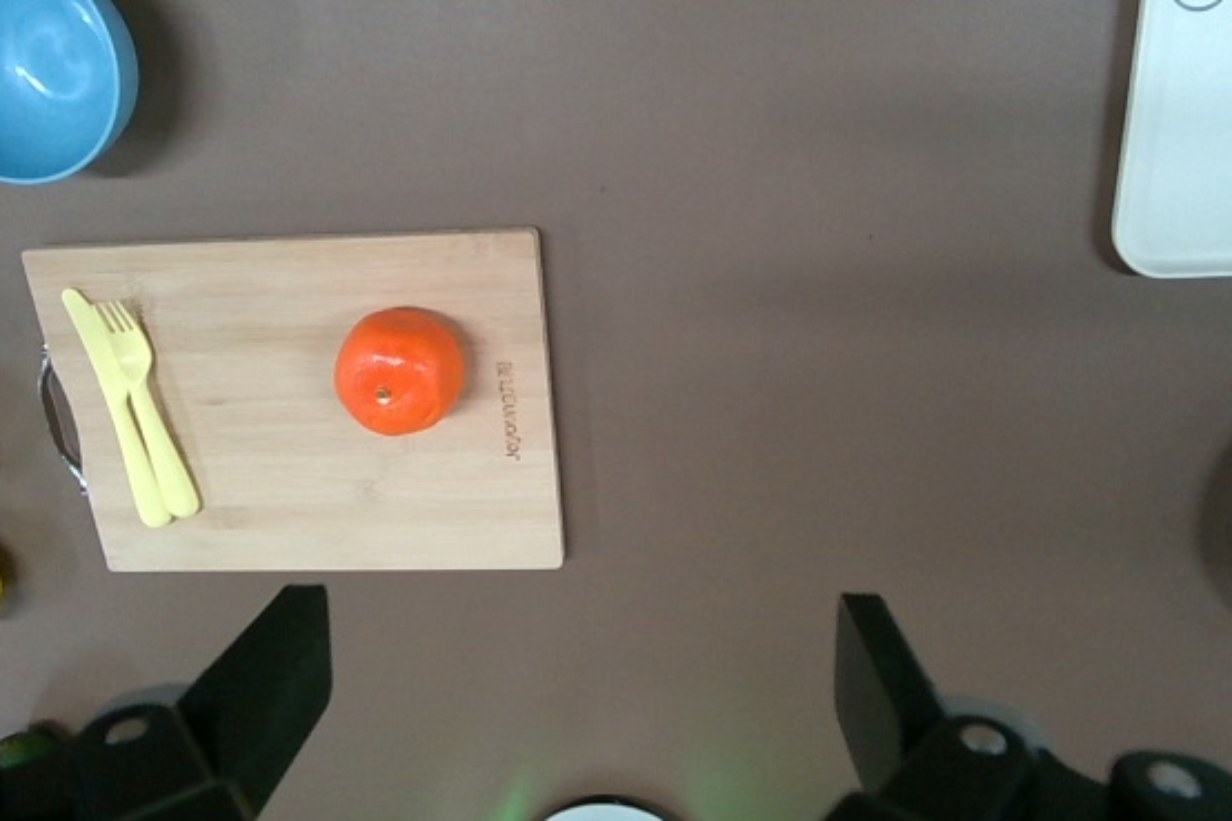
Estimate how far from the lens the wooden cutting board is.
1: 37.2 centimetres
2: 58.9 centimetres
2
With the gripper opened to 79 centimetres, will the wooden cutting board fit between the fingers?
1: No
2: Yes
2
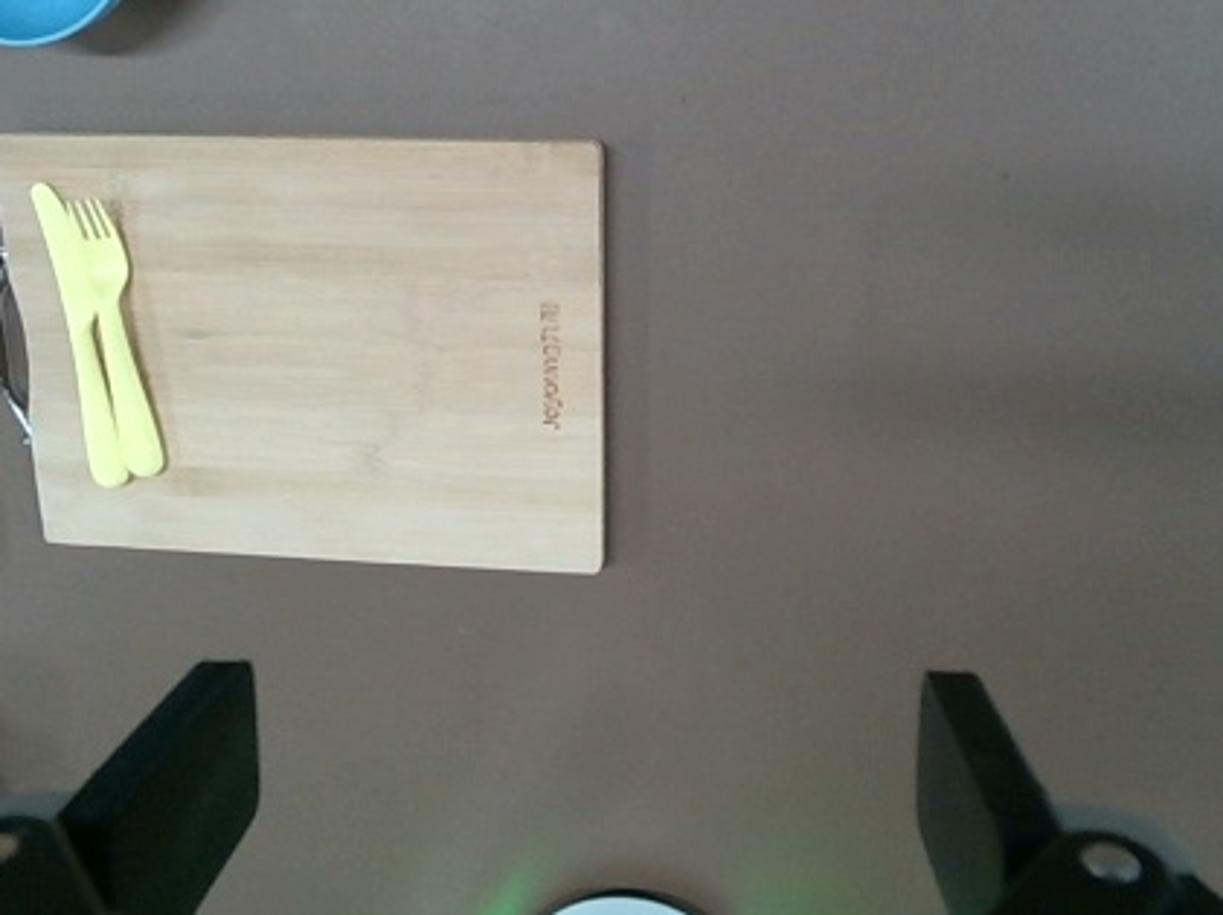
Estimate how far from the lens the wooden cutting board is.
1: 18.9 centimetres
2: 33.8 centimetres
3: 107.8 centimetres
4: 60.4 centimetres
4
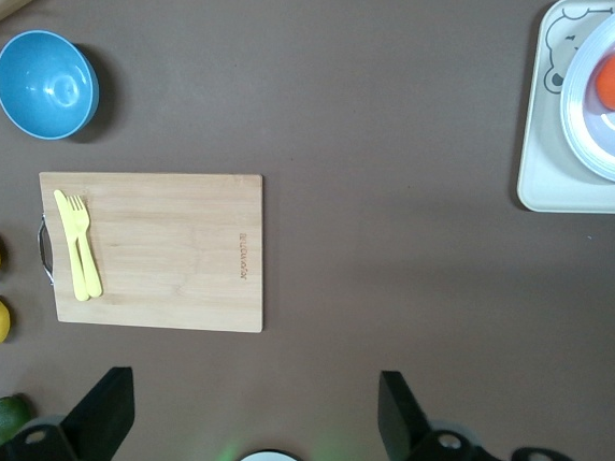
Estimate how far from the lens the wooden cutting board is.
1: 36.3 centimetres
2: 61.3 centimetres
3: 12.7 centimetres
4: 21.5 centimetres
2
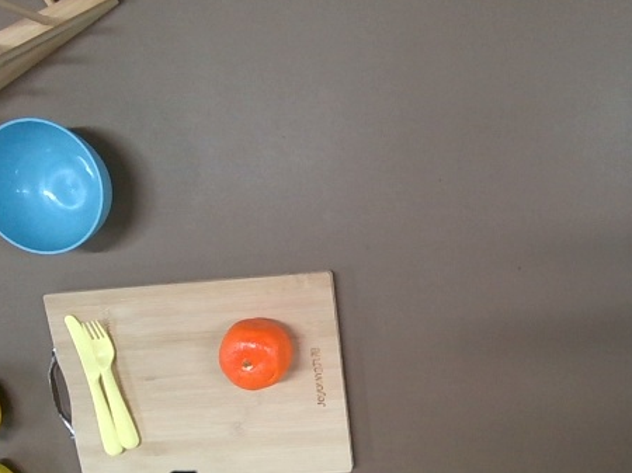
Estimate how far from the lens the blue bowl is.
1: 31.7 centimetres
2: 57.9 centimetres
2
